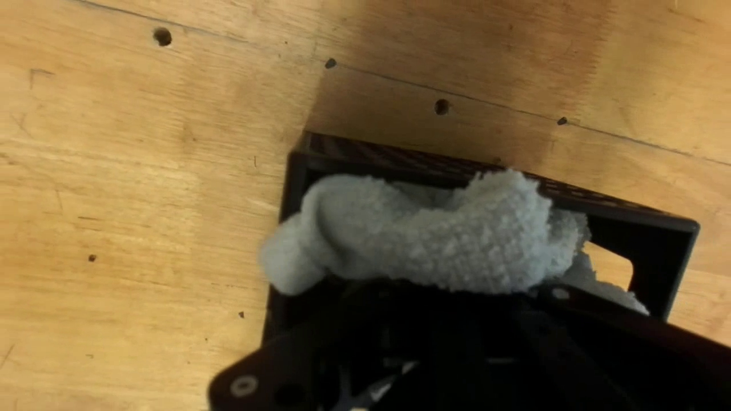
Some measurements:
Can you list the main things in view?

Cloth, black bin, gripper, wooden surface

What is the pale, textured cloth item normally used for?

It is normally used for wiping or drying things.

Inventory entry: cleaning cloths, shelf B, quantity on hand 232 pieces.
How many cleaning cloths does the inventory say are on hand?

The inventory lists 232 pieces on hand.

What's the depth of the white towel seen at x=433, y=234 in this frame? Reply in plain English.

From where the picture was taken, the white towel seen at x=433, y=234 is about 10.7 centimetres away.

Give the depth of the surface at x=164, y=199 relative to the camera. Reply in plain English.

The distance from the camera to the surface at x=164, y=199 is 24.6 centimetres.

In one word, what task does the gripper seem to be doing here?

Tidying

